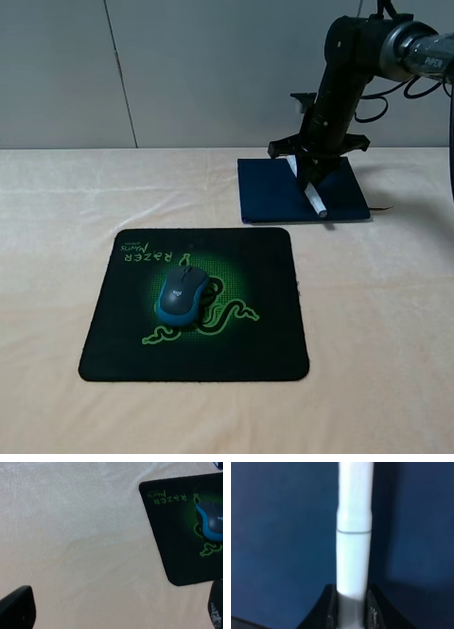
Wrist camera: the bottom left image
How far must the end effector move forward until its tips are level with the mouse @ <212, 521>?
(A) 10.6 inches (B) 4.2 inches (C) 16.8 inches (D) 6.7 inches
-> (A)
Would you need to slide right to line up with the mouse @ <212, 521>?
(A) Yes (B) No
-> (A)
